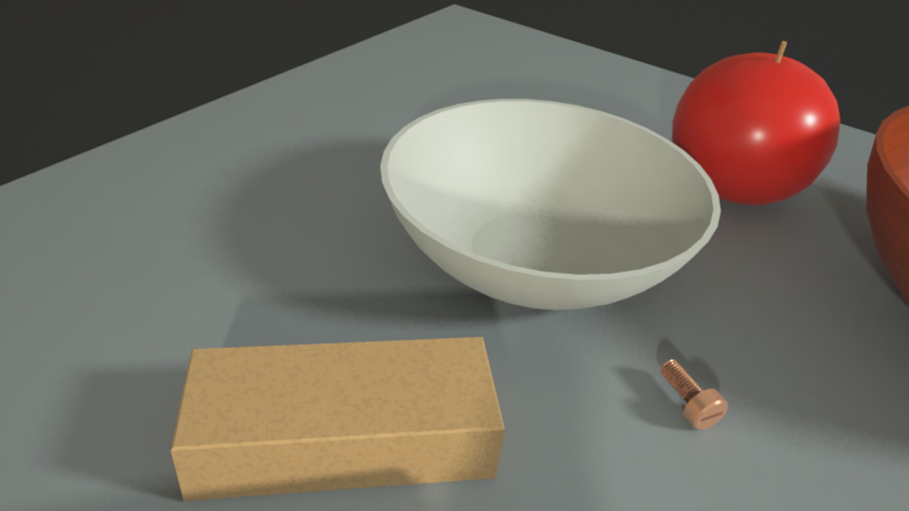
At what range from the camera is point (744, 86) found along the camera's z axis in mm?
354

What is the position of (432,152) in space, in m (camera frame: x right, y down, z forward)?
(-0.011, -0.051, 0.356)

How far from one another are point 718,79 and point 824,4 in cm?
366.7

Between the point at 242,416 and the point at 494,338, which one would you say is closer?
the point at 242,416

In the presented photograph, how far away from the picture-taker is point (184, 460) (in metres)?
0.217

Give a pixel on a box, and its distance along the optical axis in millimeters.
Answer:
[336,417], 226 millimeters

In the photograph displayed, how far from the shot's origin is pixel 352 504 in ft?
0.764

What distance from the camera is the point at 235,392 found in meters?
0.232

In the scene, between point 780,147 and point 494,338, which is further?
point 780,147

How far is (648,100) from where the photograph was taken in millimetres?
499

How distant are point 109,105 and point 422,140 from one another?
2.058 metres

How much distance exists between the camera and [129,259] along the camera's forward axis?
1.056ft

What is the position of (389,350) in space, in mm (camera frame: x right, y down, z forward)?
(-23, 33, 252)

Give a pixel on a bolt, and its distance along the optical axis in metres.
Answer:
(698, 400), 0.262 metres

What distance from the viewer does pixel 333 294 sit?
1.029 feet

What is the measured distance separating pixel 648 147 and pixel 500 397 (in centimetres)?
15.7

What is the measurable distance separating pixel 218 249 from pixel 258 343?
0.067 meters

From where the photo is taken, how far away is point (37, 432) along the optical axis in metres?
0.246

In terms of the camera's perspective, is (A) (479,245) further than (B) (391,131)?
No
